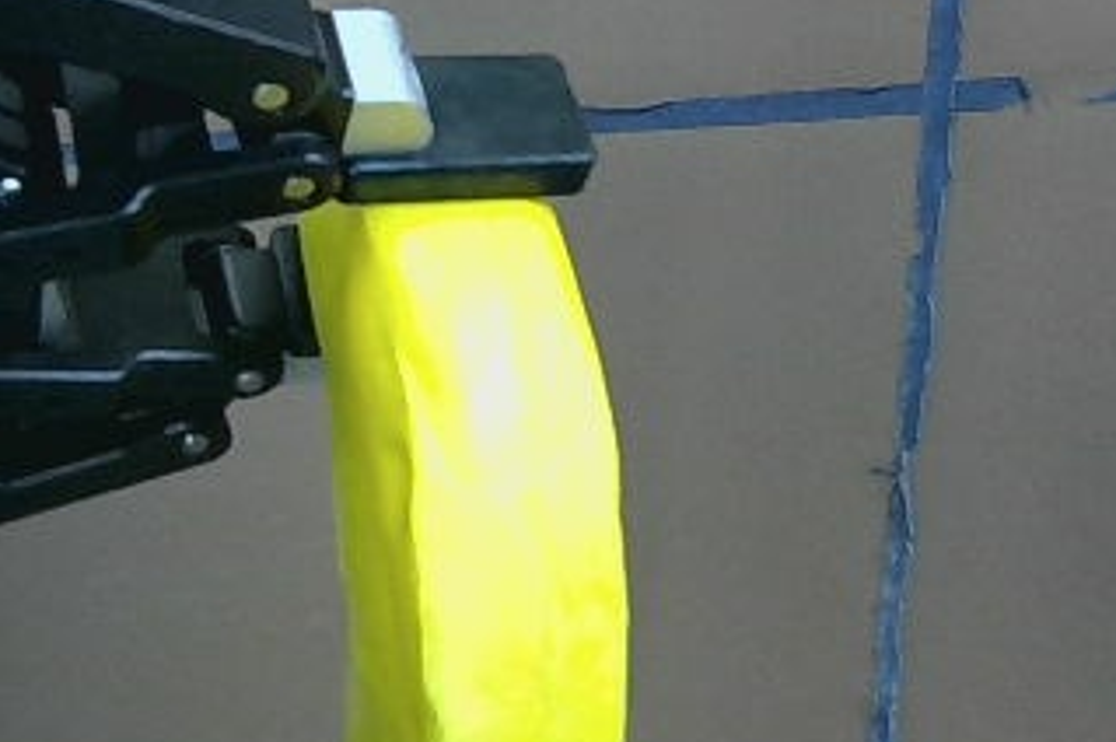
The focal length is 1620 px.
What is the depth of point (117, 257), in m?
0.205
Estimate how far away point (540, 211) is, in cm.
22.4
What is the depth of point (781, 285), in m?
0.471
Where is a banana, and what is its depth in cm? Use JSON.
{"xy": [481, 509], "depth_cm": 20.4}
